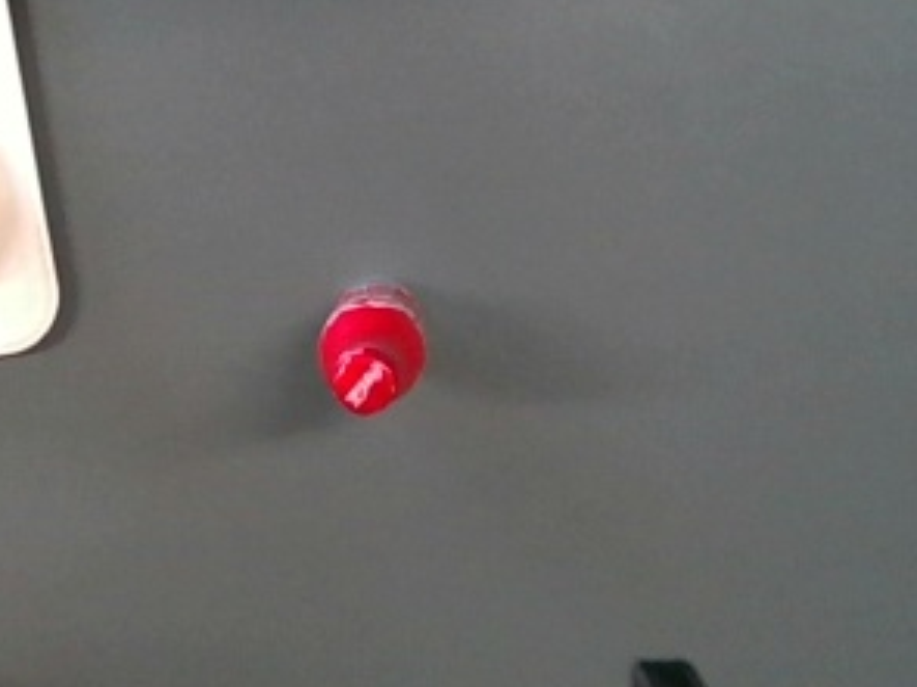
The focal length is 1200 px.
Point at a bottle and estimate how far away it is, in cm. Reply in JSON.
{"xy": [371, 340], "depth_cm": 56.1}
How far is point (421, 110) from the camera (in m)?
0.676
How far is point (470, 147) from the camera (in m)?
0.677
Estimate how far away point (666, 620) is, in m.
0.698
